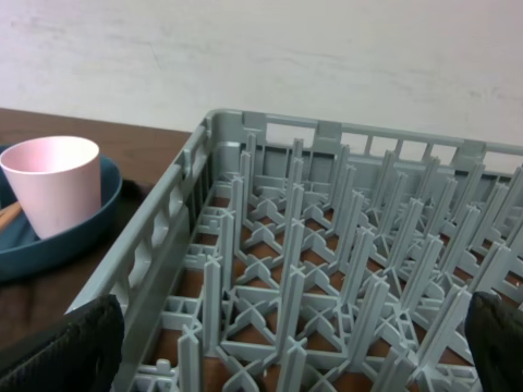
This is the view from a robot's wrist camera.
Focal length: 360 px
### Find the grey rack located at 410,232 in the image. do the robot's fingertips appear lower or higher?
lower

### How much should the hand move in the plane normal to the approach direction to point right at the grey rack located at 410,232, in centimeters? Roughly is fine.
12 centimeters right / 10 centimeters down

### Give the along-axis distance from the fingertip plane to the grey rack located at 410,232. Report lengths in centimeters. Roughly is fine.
22 centimeters

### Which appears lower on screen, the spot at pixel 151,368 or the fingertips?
the spot at pixel 151,368

